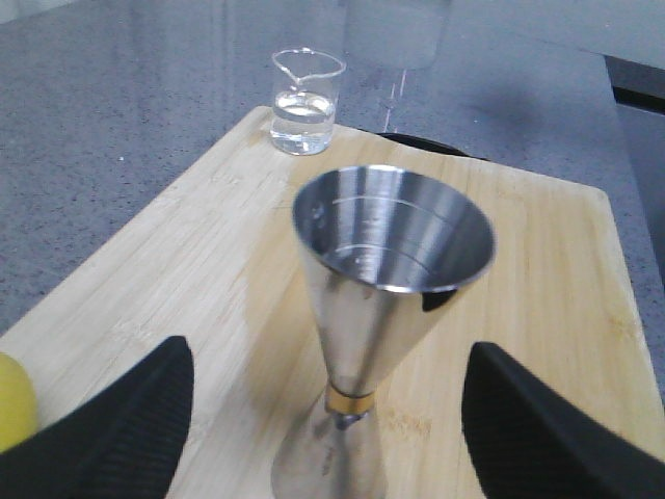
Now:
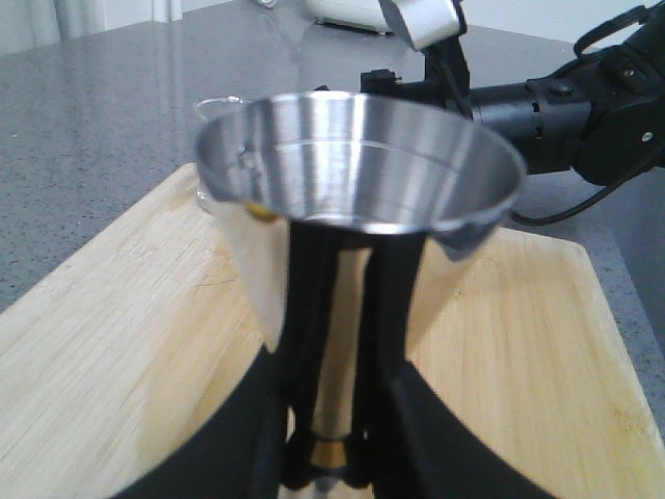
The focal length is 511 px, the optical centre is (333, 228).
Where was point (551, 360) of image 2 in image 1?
[563, 280]
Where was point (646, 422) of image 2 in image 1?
[636, 330]
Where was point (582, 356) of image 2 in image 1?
[590, 278]
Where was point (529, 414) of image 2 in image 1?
[539, 317]
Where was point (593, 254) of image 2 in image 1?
[616, 200]
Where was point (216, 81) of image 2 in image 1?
[274, 28]
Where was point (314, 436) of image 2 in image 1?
on the gripper
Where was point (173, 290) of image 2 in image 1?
[257, 210]
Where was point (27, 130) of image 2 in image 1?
[116, 72]
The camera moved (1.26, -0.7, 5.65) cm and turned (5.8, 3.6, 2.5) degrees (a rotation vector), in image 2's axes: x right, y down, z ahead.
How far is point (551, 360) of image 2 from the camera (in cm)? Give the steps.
In image 1: (563, 280)
Lens distortion: small
Corrected for the turn = (563, 280) rotated by (-5.8, -3.6, -2.5) degrees = (531, 322)
Disparity in y = 322 - 360 = -38 px
Pixels from centre = 322 - 228 = 94 px
Depth = (focal length · move down - pixels from centre · move ahead) / disparity = (511 · (-0.7) - 94 · 5.65) / (-38) = (-357.7 - 531.1) / (-38) = -888.8 / (-38) = 23.4 cm
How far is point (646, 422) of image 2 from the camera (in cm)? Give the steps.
In image 1: (636, 330)
Lens distortion: small
Corrected for the turn = (636, 330) rotated by (-5.8, -3.6, -2.5) degrees = (606, 368)
Disparity in y = 368 - 422 = -54 px
Pixels from centre = 368 - 228 = 140 px
Depth = (focal length · move down - pixels from centre · move ahead) / disparity = (511 · (-0.7) - 140 · 5.65) / (-54) = (-357.7 - 791) / (-54) = -1148.7 / (-54) = 21.3 cm
